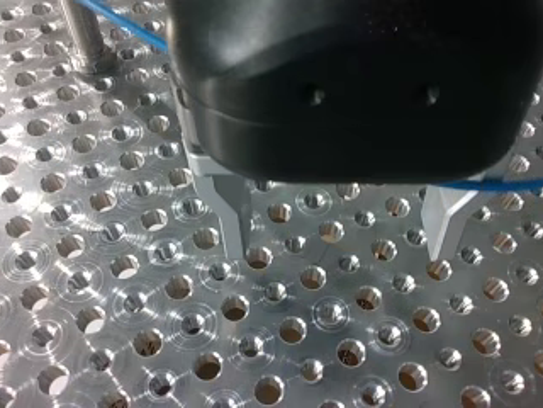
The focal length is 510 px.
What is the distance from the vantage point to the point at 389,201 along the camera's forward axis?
19.3cm

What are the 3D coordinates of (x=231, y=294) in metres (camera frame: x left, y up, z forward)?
(0.013, -0.030, 0.171)

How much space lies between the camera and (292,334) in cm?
16.4

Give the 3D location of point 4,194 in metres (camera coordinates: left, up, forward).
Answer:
(0.095, 0.003, 0.191)

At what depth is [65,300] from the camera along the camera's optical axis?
16.9cm

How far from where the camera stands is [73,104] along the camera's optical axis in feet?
0.70

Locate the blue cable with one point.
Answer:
(533, 184)

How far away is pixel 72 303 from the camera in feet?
0.55

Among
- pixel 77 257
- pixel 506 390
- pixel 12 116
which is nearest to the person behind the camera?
pixel 506 390

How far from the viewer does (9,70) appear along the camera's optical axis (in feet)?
0.73

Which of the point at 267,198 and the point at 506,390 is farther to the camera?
the point at 267,198

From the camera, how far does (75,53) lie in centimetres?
21.9

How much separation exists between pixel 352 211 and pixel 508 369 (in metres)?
0.07

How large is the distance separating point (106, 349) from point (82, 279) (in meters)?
0.03

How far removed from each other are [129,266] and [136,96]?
0.08m

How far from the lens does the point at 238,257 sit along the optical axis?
164mm

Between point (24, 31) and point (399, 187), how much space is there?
177 millimetres

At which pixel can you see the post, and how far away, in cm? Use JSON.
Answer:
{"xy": [82, 38], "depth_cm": 21.1}

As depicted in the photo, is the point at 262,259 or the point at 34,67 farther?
the point at 34,67
